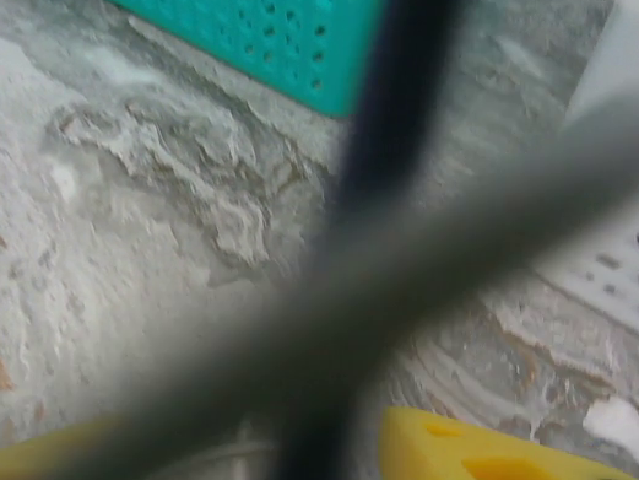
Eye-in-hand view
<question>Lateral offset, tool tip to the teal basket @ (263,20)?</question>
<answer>With respect to the gripper tips, the lateral displacement of the teal basket @ (263,20) is 0.3 cm right.</answer>
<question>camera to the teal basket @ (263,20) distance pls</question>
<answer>Measured from the camera, the teal basket @ (263,20) is 17.2 cm away.</answer>
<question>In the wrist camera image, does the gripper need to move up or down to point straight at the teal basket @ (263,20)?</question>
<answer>Pointing the TCP at the teal basket @ (263,20) means moving it in the image up.</answer>
